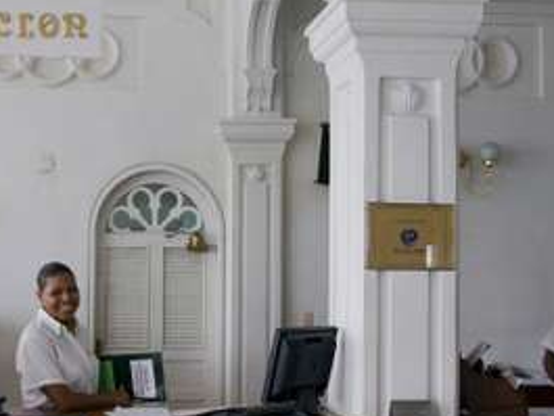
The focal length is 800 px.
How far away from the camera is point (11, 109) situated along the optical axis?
20.9 feet

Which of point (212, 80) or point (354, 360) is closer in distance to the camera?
point (354, 360)

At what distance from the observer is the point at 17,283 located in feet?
20.6

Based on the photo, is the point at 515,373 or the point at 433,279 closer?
the point at 433,279

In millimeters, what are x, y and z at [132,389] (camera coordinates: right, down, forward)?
(-784, 994, 4261)

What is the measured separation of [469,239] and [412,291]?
3.13 m

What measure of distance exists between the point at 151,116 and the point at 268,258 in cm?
155

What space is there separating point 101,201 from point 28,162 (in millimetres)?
691

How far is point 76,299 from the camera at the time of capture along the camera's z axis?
12.6 feet

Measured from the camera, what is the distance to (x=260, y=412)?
10.9ft

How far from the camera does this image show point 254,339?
6667 mm

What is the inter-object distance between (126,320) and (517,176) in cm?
329

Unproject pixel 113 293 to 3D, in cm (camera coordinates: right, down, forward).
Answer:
(-137, 72, 656)

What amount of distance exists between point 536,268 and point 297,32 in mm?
2741

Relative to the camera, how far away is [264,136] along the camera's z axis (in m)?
6.68

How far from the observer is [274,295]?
22.1 ft

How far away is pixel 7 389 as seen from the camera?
6.24m

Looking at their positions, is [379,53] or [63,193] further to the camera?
[63,193]

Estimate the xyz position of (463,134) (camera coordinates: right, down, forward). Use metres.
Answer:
(1.39, -0.56, 6.46)

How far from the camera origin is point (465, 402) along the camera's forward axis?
3.58m

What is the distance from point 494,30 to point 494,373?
3.64 meters
